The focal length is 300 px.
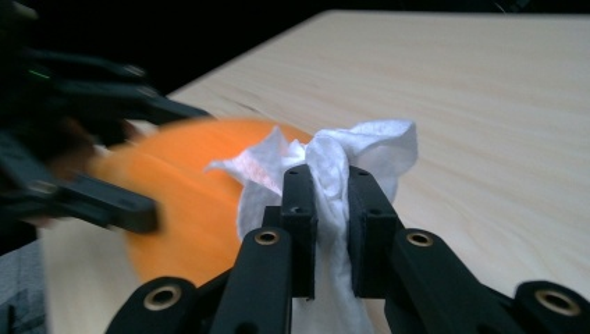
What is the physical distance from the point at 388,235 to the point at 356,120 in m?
0.254

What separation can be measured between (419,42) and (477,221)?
31.1cm

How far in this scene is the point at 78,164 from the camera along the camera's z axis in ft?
0.593

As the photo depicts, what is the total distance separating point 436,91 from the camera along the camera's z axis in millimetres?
317

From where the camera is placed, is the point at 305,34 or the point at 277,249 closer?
the point at 277,249

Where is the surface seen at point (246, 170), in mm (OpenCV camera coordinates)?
(-15, 1, 99)

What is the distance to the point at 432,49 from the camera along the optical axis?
392 mm

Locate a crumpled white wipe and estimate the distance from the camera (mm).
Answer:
(362, 149), 99 mm

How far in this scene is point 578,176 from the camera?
0.658 ft

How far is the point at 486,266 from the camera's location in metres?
0.172

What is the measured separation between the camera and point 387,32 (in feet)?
1.552

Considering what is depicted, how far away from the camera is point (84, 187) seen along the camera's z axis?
116 mm

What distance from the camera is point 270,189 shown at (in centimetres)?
9.6

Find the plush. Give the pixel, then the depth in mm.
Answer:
(188, 202), 107 mm

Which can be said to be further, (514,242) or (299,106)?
(299,106)

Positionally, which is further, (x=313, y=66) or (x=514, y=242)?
(x=313, y=66)

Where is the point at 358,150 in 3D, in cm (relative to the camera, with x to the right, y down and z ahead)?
(2.1, -0.5, 9.8)

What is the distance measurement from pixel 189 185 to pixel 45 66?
0.130 meters

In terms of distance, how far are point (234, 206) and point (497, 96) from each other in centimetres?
29.1
